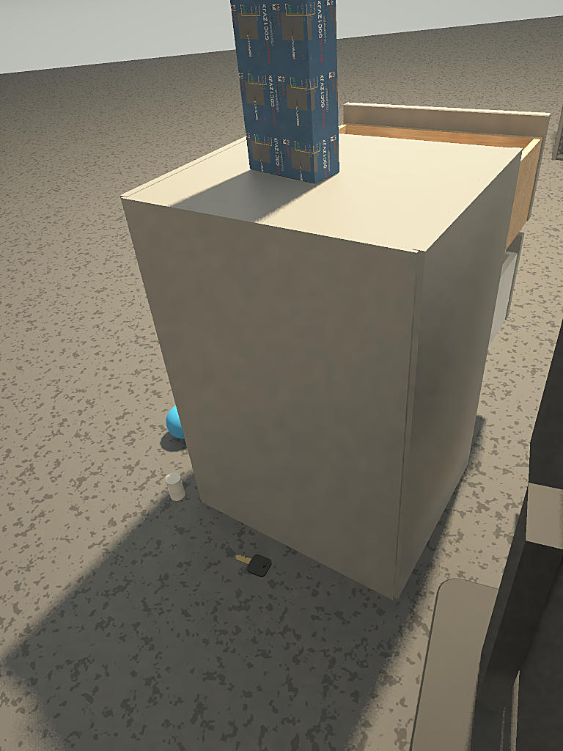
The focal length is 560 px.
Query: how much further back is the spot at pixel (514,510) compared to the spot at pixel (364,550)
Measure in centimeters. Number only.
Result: 11.0
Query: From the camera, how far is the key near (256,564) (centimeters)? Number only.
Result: 70.8
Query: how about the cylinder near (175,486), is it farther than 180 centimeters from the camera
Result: No.
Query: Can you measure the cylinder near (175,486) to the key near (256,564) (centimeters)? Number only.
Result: 16.5
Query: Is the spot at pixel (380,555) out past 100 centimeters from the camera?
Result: No.
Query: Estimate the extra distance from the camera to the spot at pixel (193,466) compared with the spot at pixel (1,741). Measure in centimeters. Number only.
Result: 17.8
